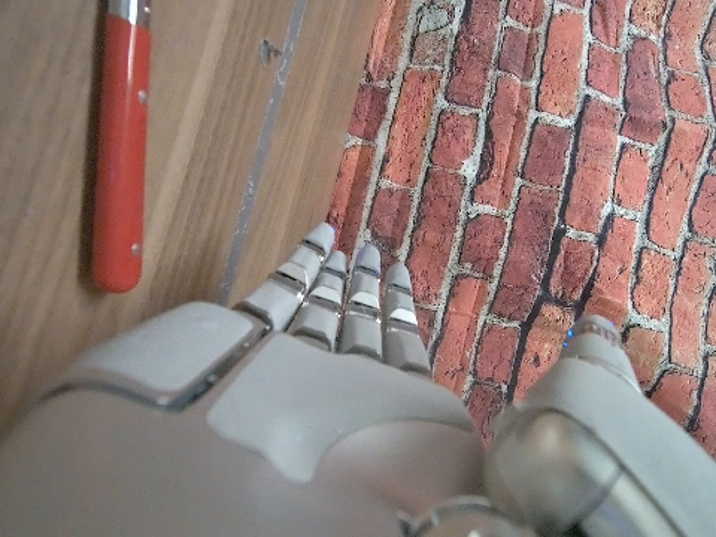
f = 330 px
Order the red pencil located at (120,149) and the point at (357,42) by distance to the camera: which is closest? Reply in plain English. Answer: Looking at the red pencil located at (120,149) and the point at (357,42), the camera sits closer to the red pencil located at (120,149).
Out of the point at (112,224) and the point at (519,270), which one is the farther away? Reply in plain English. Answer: From the camera's viewpoint, the farther of the point at (112,224) and the point at (519,270) is the point at (519,270).
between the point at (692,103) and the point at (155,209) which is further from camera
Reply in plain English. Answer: Looking at the point at (692,103) and the point at (155,209), the one further back is the point at (692,103).
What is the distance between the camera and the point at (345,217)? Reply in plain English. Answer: Seen from the camera, the point at (345,217) lies at a depth of 50.8 centimeters.
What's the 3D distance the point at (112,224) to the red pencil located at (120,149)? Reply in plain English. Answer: Measured point to point, the point at (112,224) and the red pencil located at (120,149) are 2.4 centimeters apart.
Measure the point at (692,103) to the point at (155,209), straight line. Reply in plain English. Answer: The actual distance between the point at (692,103) and the point at (155,209) is close to 70.5 centimeters.
